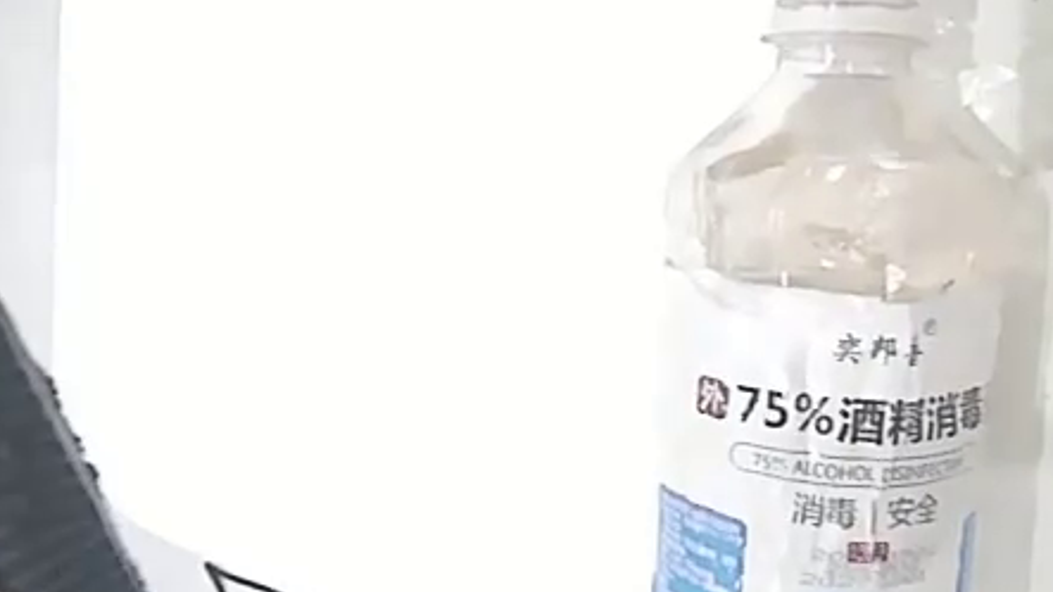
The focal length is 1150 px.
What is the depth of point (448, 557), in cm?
31.8
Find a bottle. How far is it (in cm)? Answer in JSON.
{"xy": [856, 227], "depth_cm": 19.6}
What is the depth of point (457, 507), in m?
0.313
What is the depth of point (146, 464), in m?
0.360
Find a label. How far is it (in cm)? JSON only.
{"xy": [825, 426], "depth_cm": 20.3}
